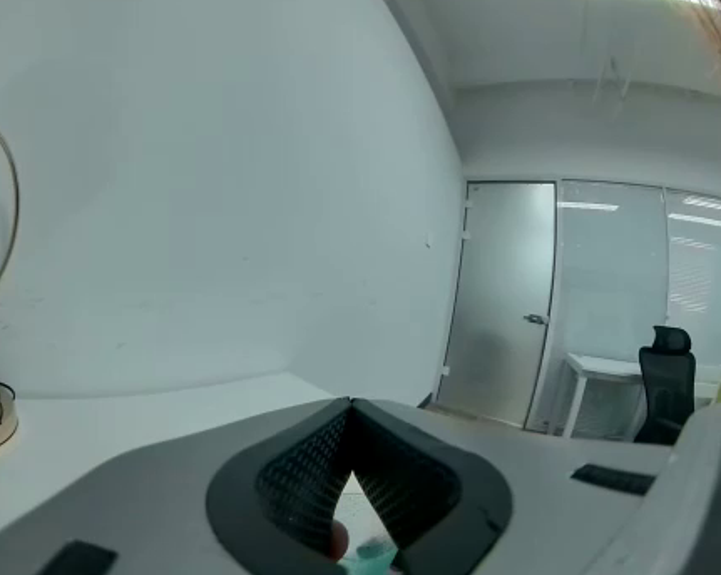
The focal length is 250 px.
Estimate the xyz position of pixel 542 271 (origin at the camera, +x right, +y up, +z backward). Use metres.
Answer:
(1.688, 0.123, -2.057)

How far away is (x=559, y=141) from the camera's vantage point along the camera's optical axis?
193.9 cm

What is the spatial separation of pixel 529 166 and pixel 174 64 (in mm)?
2848

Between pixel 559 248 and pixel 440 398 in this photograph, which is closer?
pixel 559 248

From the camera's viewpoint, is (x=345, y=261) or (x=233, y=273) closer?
(x=233, y=273)

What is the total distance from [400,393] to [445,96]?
2.896 metres

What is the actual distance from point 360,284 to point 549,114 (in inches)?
112.72

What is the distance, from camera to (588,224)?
1.850 meters

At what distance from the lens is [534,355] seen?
203.5cm

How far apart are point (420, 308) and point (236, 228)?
136.4 centimetres

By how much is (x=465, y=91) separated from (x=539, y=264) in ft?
7.264

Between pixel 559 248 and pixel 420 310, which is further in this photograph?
pixel 559 248

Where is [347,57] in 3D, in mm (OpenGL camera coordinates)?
(-46, 843, -717)

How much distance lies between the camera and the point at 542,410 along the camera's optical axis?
1.923 m

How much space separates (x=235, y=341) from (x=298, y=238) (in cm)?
32.9

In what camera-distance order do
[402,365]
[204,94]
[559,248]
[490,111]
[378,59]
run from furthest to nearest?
[490,111] → [559,248] → [402,365] → [378,59] → [204,94]

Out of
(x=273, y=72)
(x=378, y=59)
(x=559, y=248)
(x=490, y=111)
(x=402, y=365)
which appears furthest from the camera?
(x=490, y=111)

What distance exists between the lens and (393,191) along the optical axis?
1147 mm

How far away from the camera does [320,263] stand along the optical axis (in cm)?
79.5

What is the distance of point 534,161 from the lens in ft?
6.826

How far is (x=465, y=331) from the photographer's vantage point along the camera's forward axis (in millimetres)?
2380

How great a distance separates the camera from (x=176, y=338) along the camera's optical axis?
1.494 ft

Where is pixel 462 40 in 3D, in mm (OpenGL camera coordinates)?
(1000, 2340, -1689)
